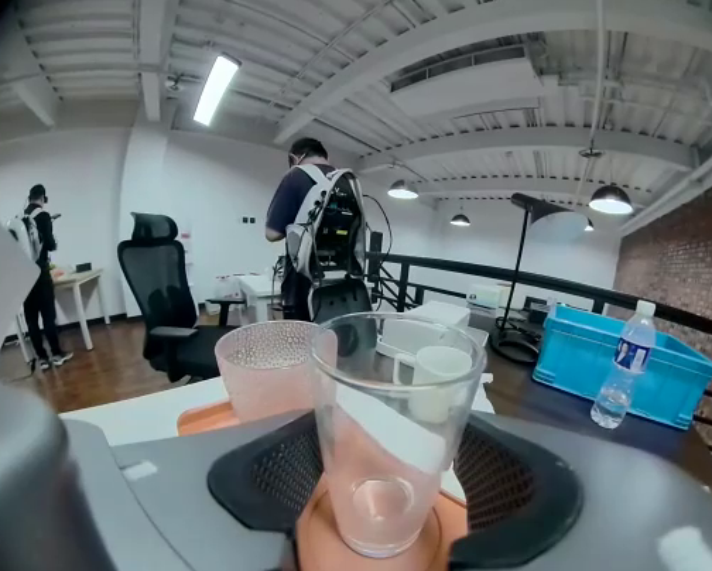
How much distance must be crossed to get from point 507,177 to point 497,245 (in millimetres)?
1488

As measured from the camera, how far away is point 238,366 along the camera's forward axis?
0.353ft

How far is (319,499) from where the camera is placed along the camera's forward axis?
0.10m

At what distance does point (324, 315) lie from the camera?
848 millimetres

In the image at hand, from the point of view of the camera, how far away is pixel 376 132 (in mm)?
3143

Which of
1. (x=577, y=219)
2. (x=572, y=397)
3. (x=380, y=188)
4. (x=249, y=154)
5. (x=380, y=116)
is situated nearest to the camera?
(x=572, y=397)

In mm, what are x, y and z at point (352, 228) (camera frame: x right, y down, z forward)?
(-18, -246, 917)

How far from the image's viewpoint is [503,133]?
2.25 meters

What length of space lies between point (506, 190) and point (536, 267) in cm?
173.9

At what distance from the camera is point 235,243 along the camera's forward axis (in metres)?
3.20

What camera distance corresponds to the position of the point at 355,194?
866mm

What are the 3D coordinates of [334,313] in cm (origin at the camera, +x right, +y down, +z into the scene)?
(-9.1, 11.1, 87.0)

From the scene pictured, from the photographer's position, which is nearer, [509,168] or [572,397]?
[572,397]

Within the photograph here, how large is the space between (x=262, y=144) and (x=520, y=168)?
4.51 m

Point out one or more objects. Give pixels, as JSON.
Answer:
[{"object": "pink cup", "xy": [266, 368]}, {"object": "clear glass", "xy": [383, 416]}]

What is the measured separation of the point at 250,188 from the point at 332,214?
3.13 metres

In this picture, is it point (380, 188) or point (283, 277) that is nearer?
point (283, 277)

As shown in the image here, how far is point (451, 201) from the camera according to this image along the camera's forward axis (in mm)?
4901
